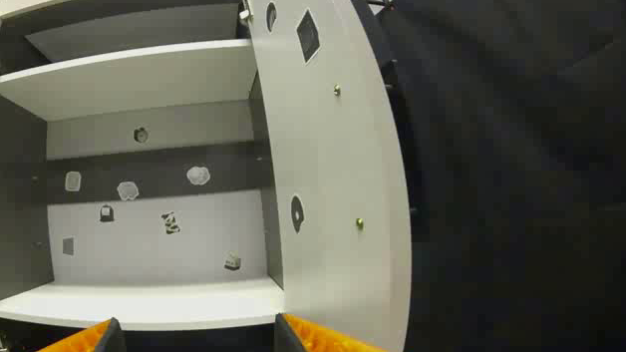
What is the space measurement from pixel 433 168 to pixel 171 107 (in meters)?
0.771

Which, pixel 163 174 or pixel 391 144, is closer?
pixel 391 144

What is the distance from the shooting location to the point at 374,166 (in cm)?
18.9

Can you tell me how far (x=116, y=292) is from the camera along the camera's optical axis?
487mm

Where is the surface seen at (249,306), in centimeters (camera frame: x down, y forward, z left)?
(22.5, 44.3, 8.2)

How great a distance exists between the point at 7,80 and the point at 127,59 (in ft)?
0.732

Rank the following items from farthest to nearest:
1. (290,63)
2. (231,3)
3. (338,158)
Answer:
(231,3), (290,63), (338,158)

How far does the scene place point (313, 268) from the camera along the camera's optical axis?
292mm

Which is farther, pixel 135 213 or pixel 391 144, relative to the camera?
pixel 135 213

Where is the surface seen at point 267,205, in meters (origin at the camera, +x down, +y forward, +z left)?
(0.065, 0.602, 0.085)

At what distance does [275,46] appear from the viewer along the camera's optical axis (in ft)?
1.113

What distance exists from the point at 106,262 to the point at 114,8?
2.007ft

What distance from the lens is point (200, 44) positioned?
417 millimetres

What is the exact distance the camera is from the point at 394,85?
1005mm

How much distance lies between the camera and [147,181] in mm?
620

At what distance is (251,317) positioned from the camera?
1.294 feet

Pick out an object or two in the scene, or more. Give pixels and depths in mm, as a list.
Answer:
- white shoe cabinet (142, 302): 441 mm

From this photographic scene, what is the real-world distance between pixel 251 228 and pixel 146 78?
0.413m
